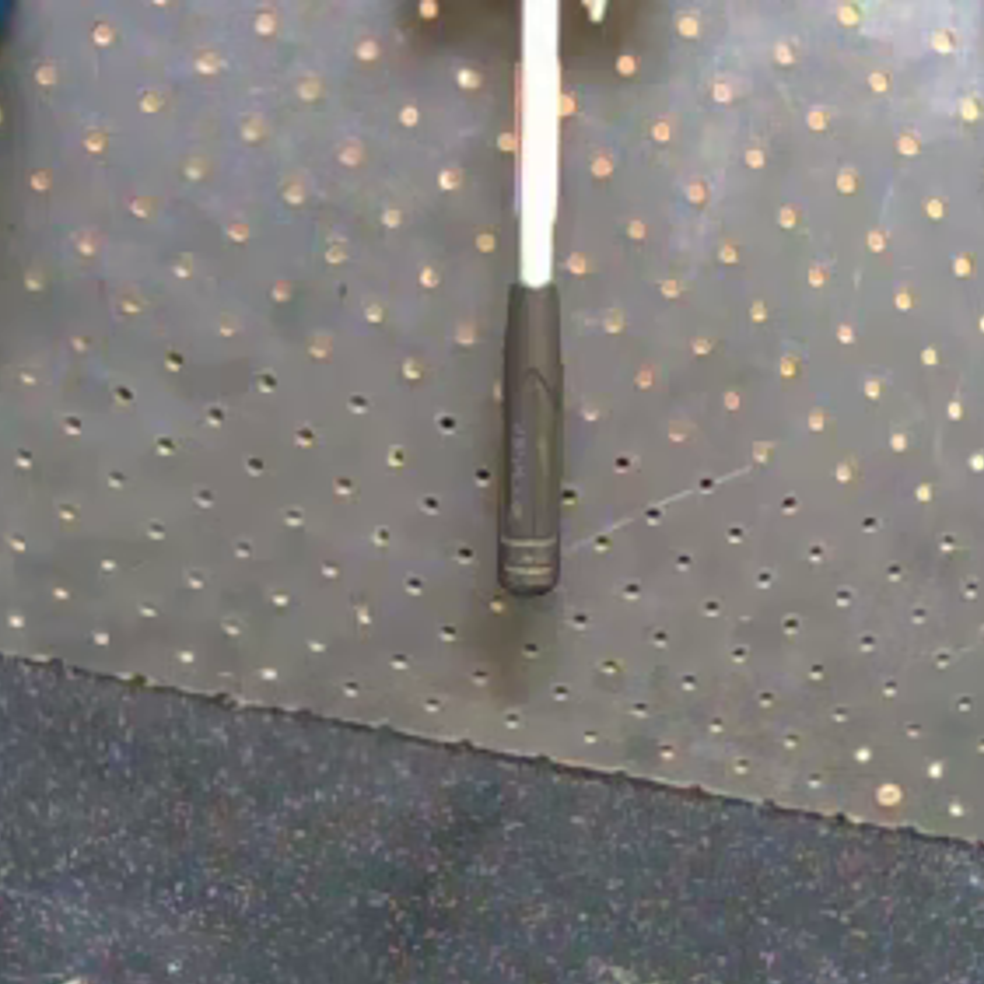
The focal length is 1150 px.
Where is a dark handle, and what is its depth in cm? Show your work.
Location: (530, 316)
Edges: (527, 594), (538, 289)
Span in the image = √((538 - 527)² + (594 - 289)²) = 305 px
Actual span ≈ 8.6 cm
Depth = focal length · actual span / span in the image = 1150 · 8.6 / 305 = 32.4 cm
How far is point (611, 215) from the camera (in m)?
0.303
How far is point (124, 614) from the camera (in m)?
0.351
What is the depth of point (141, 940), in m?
0.278
